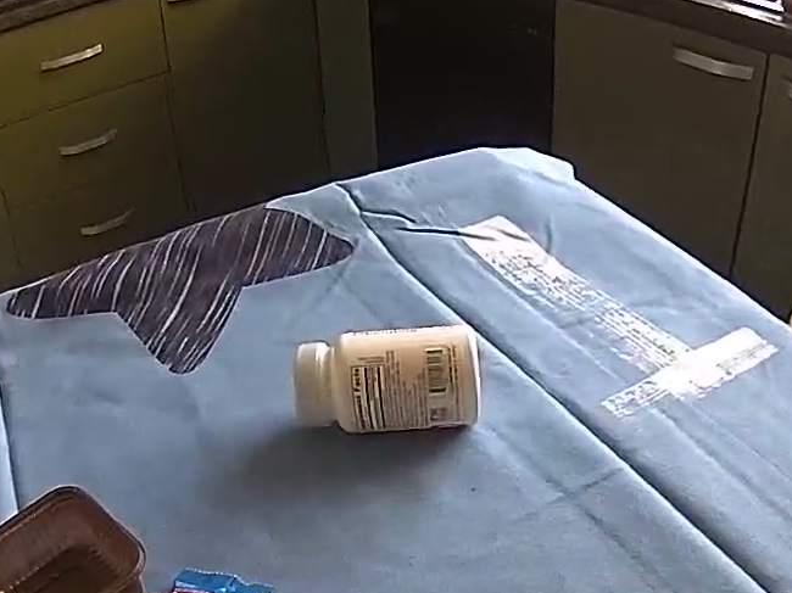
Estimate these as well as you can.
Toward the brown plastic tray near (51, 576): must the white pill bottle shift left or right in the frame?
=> Left
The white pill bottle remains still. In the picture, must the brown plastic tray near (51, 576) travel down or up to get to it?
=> Up
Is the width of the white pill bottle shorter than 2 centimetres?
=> No
